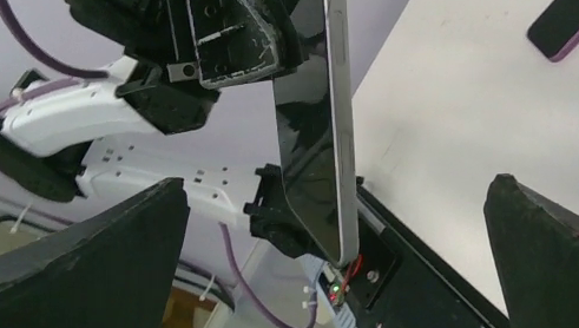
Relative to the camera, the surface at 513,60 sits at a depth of 51.8 cm.
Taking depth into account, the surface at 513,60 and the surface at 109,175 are 45.0 cm apart.
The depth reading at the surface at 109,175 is 56.7 cm.
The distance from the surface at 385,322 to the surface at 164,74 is 32.5 cm.
